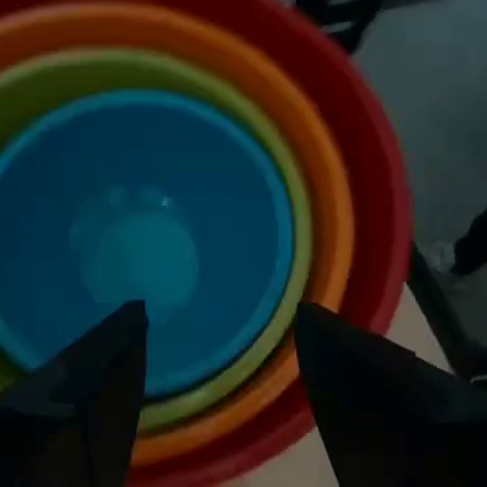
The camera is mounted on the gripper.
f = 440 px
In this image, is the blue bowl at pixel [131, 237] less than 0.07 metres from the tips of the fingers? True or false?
false
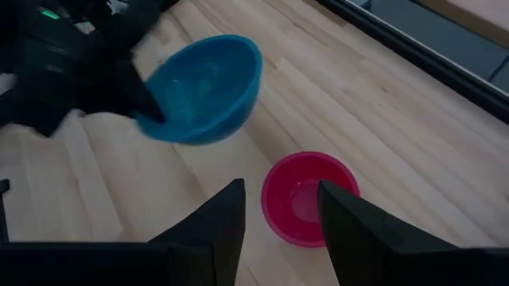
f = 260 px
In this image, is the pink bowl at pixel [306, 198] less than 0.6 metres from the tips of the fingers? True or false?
true
